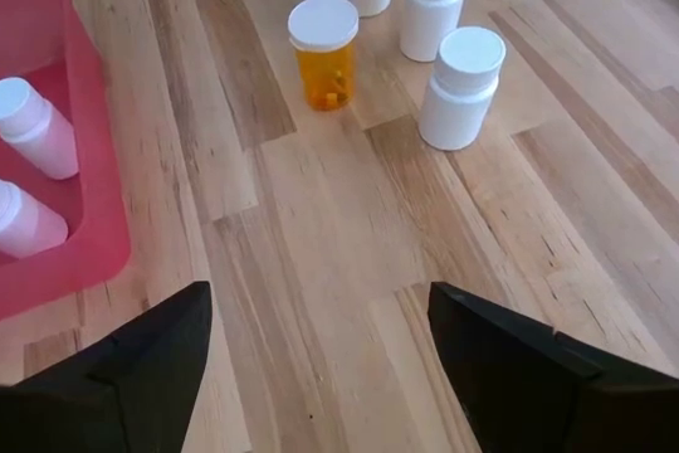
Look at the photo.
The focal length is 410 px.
Question: Listing them left to right as the camera sees them, which should I name first, the white bottle located at [463, 83] or the pill bottle located at [323, 19]?
Answer: The pill bottle.

Question: Is less or more of the white bottle located at [463, 83] found on the photo's right half than on its left half?
Answer: More.

